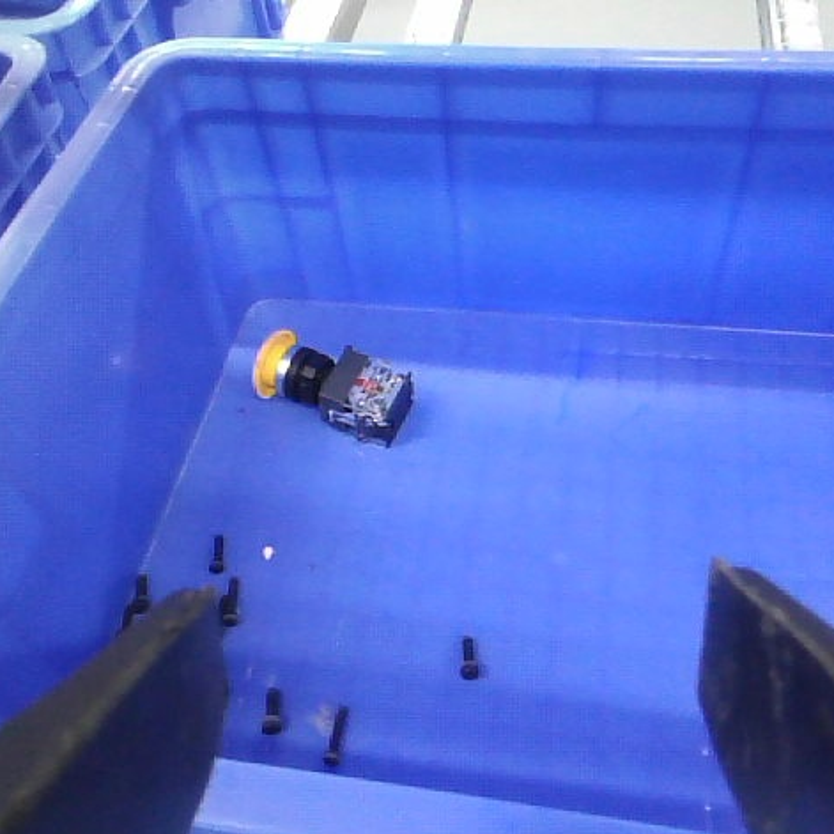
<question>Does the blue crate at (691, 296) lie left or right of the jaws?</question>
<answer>right</answer>
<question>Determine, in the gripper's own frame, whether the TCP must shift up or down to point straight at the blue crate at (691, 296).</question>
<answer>down</answer>
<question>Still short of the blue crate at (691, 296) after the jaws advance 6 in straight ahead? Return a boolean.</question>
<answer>true</answer>
